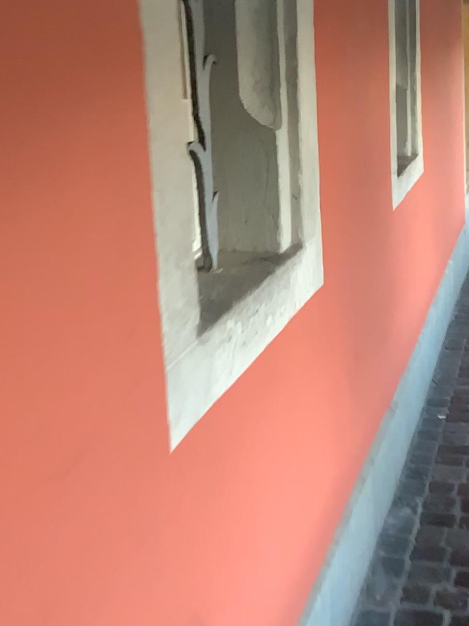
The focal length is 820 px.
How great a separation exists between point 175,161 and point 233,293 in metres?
0.42

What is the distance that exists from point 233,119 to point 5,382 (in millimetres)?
1026

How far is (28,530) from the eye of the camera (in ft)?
2.61

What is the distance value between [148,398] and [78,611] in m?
0.26

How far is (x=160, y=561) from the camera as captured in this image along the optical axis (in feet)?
3.59

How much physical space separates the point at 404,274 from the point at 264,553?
1.71m

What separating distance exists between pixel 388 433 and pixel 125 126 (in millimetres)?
2031

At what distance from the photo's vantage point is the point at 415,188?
11.1 ft

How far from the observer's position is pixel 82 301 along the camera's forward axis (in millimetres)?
874

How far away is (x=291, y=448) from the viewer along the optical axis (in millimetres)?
1706

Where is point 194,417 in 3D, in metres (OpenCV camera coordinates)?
(-0.06, 0.15, 1.21)

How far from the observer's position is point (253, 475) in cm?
149

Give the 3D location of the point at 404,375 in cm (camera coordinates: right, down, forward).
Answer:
(63, 23, 305)

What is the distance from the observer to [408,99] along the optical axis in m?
3.30

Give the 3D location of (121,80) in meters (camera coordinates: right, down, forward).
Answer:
(-0.13, -0.26, 0.91)

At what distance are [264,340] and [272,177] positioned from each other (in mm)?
340

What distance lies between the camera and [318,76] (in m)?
1.81

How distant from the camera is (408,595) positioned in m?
2.17
